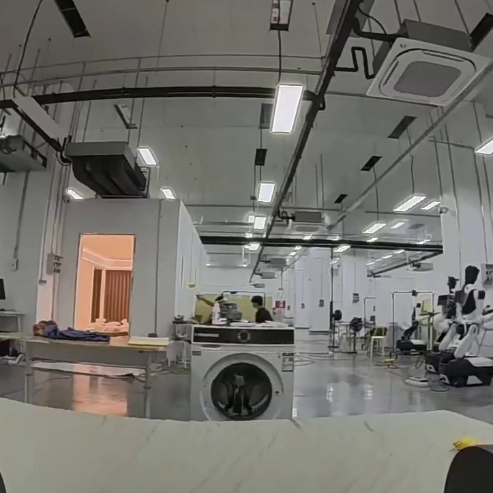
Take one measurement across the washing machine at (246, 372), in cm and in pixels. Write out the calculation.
Real size ≈ 58.3 cm
Edge pixels: (190, 372), (293, 372)
Apparent size = 293 − 190 = 103 px
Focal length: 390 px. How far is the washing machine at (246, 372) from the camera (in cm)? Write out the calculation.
Depth = focal length × real size ÷ apparent size = 390 × 58.3 ÷ 103 = 220.7 cm
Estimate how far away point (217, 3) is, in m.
4.89
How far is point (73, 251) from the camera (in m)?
7.17
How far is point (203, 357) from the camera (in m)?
2.13
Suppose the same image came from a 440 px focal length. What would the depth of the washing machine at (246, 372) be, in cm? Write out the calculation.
Depth = focal length × real size ÷ apparent size = 440 × 58.3 ÷ 103 = 249.0 cm
